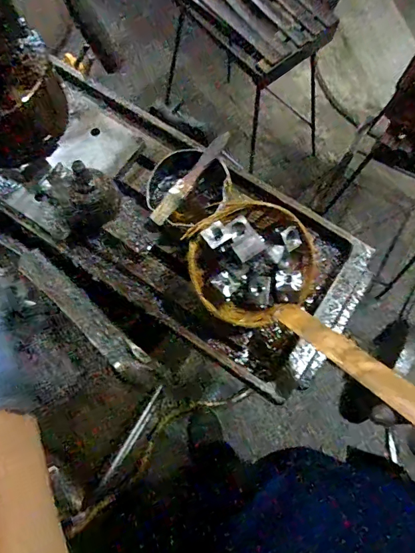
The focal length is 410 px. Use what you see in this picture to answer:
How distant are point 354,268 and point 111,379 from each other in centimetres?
33.6

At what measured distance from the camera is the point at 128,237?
1.736 feet

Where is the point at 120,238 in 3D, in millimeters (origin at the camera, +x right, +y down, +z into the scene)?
(-113, -49, 527)

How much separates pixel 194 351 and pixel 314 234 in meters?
0.234

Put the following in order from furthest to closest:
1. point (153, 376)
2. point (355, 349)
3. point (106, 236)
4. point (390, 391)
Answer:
point (106, 236)
point (153, 376)
point (355, 349)
point (390, 391)

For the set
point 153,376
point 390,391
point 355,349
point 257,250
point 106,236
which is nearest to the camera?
point 390,391

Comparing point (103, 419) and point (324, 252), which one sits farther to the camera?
point (324, 252)

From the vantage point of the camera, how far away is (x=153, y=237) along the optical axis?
1.758 ft

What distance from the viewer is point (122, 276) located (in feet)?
1.763

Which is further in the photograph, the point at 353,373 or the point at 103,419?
the point at 103,419

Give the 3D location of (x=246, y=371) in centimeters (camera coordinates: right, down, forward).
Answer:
(4.7, 11.4, 49.2)

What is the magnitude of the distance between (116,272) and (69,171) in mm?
142

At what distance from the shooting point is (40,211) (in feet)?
1.797

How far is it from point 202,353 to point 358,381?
20.1 cm

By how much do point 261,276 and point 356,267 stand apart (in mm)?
160

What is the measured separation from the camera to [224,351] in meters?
0.510

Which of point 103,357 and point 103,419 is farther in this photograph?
point 103,357

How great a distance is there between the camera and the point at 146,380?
476 mm

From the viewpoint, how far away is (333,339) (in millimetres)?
404

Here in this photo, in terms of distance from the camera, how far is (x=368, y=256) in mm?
539

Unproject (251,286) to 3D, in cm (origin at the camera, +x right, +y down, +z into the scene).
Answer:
(4.9, 1.1, 45.6)

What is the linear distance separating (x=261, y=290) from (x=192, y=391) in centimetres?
14.1

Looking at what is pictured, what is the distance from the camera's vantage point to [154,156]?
598 mm
